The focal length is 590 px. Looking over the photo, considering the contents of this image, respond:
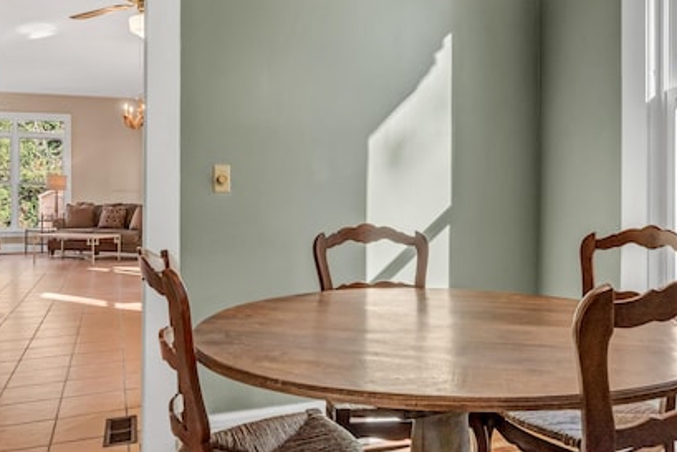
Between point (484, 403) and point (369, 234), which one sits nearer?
point (484, 403)

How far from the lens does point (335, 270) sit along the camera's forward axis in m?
2.85

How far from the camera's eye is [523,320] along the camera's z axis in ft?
5.19

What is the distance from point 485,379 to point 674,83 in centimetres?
197

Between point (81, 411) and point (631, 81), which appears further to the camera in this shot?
point (81, 411)

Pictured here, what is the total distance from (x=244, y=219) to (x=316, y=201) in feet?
1.16

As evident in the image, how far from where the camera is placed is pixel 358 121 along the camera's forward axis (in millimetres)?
2830

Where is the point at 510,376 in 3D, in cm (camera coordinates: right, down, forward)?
(31, 27, 109)

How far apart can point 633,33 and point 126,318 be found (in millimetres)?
4395

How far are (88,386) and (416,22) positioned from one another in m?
2.70

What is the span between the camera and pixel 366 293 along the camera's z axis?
6.67 feet

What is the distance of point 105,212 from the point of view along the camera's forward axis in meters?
10.3

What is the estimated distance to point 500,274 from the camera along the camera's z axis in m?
3.13

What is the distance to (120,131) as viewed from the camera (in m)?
11.3

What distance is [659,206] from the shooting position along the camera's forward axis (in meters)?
2.49

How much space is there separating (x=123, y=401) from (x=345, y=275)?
141cm

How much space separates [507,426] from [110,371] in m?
2.73

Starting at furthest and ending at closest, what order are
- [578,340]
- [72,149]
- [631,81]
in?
[72,149]
[631,81]
[578,340]

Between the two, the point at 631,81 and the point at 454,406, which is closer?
the point at 454,406

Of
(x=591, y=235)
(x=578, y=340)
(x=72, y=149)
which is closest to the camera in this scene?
(x=578, y=340)

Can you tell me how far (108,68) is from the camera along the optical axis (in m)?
8.93

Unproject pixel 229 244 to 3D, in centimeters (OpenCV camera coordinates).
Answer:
(-48, 8, 264)

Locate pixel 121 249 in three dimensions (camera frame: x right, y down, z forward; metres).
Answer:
(-3.59, 0.38, 9.97)
